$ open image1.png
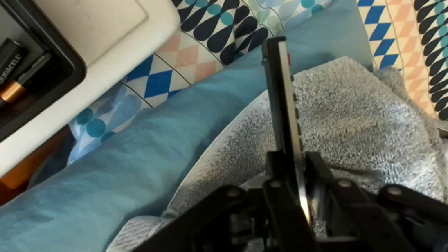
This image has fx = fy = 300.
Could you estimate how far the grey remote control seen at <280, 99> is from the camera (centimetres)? 15.5 cm
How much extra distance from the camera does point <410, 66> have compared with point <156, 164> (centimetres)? 20.4 cm
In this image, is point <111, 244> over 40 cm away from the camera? no
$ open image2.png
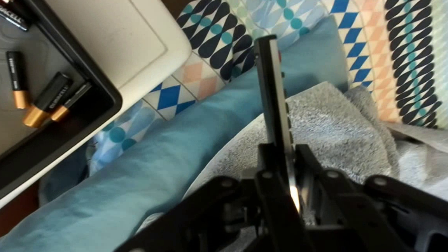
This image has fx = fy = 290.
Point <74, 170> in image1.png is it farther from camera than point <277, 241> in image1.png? yes
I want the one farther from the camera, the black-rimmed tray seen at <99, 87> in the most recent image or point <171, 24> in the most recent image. point <171, 24> in the most recent image
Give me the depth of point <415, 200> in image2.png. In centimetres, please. 10.4 cm
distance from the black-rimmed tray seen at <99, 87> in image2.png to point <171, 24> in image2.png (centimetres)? 9.0 cm
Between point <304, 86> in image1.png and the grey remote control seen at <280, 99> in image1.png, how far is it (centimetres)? 9.0 cm
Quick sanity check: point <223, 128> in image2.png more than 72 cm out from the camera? no
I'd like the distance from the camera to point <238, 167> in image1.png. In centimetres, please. 24.3 cm
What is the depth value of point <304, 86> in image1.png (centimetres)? 23.5 cm
